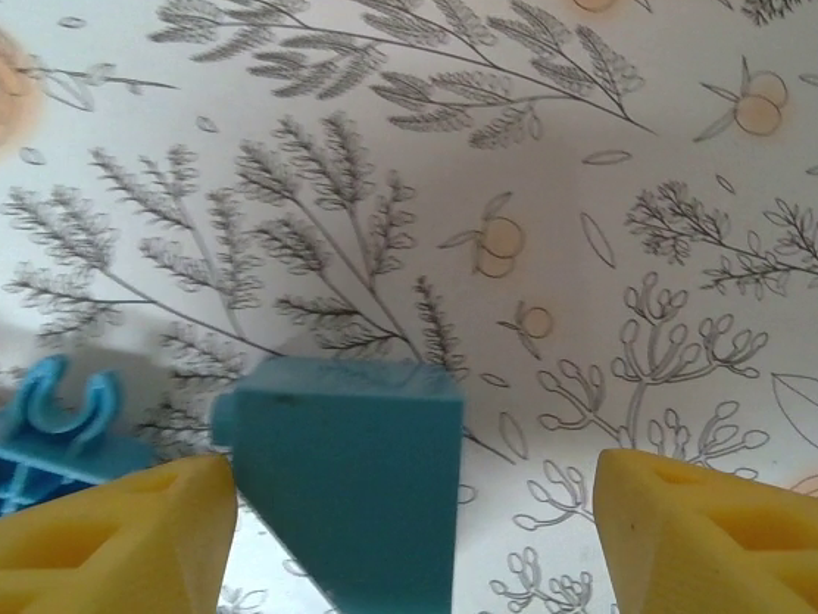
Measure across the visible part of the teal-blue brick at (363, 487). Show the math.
Real size ≈ 3.6 cm
Opposite edges: (236, 481), (456, 492)
Apparent size = √((456 - 236)² + (492 - 481)²) = 220 px
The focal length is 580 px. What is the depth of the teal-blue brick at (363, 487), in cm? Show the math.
Depth = focal length · real size / apparent size = 580 · 3.6 / 220 = 9.5 cm
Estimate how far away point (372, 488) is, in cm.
9.4
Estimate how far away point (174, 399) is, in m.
0.12
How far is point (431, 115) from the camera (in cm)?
12.7
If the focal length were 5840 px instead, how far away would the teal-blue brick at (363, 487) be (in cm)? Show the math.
Depth = focal length · real size / apparent size = 5840 · 3.6 / 220 = 95.6 cm
